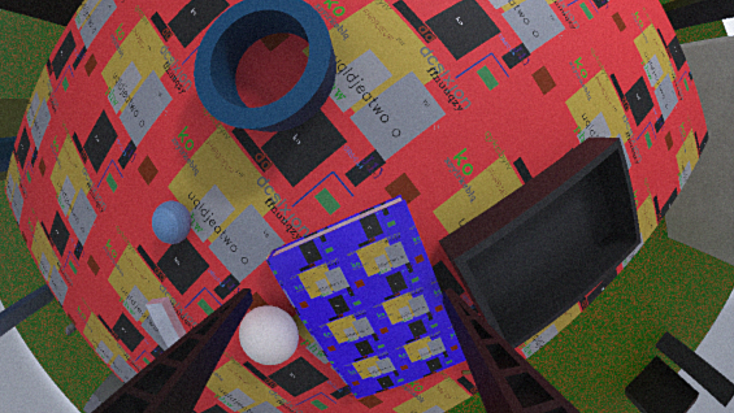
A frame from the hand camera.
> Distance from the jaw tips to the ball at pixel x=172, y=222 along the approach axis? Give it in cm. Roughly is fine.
around 8 centimeters
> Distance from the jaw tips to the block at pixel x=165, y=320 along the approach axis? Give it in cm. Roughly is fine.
around 10 centimeters
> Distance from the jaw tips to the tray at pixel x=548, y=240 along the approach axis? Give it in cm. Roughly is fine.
around 12 centimeters
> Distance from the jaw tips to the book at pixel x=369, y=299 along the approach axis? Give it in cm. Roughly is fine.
around 9 centimeters
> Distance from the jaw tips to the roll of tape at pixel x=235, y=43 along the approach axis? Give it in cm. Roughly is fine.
around 10 centimeters
